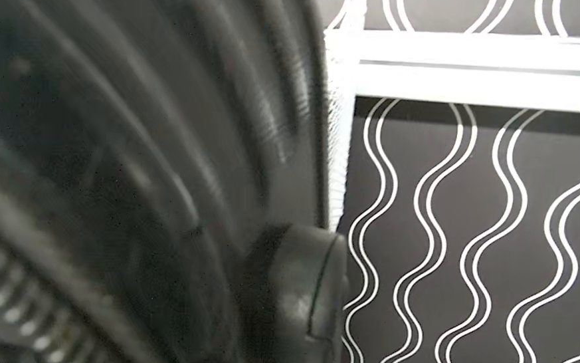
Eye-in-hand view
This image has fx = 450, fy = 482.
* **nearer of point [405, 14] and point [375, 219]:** point [405, 14]
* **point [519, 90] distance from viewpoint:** 285mm
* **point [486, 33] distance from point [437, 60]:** 30mm
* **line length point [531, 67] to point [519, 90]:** 12mm
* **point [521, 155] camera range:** 310mm
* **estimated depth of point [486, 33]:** 293mm
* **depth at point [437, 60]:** 294mm
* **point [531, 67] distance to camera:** 282mm
